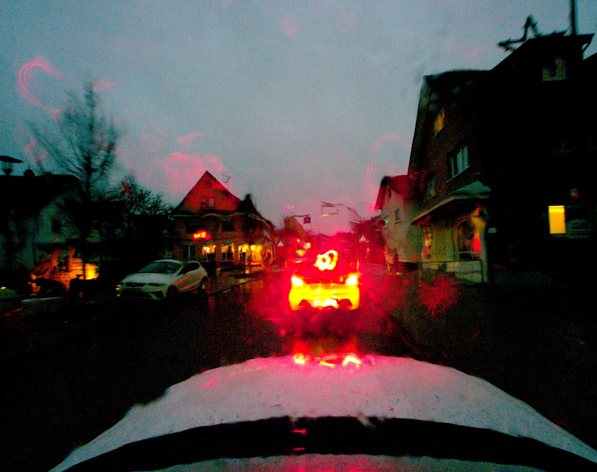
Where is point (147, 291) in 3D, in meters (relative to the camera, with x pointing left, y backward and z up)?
(5.07, -9.65, -1.88)

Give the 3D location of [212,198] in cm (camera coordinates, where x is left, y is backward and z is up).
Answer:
(1152, -3842, 493)

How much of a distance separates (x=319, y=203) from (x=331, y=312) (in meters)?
2.40

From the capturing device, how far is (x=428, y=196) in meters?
16.3

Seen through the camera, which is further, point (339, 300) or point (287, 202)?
point (287, 202)

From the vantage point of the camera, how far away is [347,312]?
579cm

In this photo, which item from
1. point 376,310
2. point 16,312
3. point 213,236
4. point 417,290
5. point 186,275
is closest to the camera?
point 16,312

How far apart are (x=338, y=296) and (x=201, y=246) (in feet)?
114

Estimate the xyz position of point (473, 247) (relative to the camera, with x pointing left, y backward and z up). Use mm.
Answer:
(-7278, -10468, -471)

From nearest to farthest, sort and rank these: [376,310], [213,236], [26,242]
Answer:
[376,310], [26,242], [213,236]

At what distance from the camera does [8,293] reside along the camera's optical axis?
5159 mm

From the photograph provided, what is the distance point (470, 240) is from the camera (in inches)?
430

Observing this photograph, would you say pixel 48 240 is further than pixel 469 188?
Yes

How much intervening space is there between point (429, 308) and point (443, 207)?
679cm

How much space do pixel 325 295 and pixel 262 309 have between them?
242 centimetres

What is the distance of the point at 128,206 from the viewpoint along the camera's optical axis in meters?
8.49

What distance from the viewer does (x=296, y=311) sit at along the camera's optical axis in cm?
604

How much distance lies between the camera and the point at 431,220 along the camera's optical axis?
1494 cm

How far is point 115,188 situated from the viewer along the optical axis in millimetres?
8539

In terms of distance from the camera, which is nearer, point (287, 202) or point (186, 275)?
point (186, 275)

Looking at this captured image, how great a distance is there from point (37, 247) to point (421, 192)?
3557 centimetres

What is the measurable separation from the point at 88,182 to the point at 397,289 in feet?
33.3

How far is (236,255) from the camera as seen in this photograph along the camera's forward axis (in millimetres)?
37625
